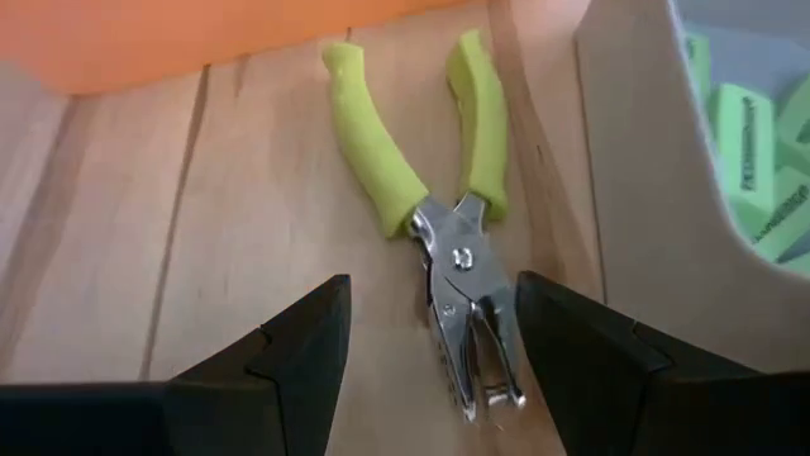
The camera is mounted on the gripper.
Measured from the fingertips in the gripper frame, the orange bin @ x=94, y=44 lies 114 millimeters to the left, 64 millimeters up and 53 millimeters forward.
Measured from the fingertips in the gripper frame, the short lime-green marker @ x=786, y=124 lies 145 millimeters to the right, 36 millimeters up and 76 millimeters forward.
